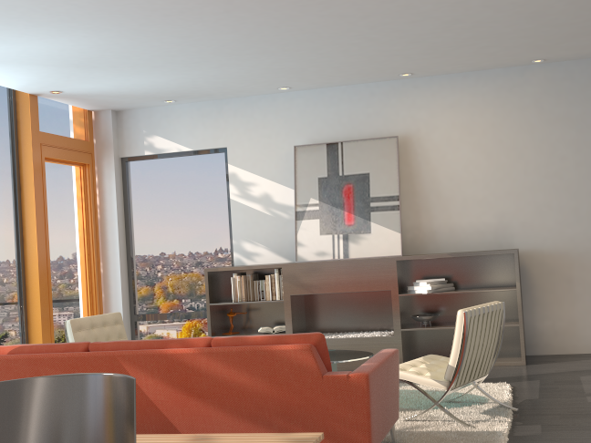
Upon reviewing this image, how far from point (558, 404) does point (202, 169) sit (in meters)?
5.29

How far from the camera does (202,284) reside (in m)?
9.81

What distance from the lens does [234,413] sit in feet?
14.7

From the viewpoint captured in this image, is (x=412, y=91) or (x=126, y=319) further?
(x=126, y=319)

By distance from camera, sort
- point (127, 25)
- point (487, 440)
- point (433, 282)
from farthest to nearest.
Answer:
point (433, 282)
point (127, 25)
point (487, 440)

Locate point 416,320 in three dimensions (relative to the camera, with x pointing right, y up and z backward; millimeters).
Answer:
(1269, -1039, -8436)

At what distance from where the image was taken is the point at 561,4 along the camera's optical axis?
641 cm

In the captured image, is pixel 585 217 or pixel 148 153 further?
pixel 148 153

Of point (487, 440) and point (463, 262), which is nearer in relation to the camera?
point (487, 440)

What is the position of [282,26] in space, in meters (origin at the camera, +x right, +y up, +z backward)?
(-0.11, 1.60, -6.67)

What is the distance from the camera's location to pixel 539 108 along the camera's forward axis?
864cm

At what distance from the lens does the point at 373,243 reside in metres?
8.79

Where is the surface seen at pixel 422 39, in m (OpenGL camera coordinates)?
(1.16, 1.66, -7.33)

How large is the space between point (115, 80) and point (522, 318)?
4.77 meters

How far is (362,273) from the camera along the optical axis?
27.8 feet

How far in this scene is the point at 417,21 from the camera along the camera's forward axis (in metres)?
6.71

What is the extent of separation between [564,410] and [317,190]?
4063 mm

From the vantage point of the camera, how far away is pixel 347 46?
24.3 ft

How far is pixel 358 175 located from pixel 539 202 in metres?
1.99

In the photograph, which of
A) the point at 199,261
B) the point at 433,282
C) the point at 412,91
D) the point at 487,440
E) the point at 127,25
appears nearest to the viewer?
the point at 487,440

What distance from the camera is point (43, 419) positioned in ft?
8.45

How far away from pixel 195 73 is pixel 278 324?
300 cm

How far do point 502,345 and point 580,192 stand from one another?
184 cm
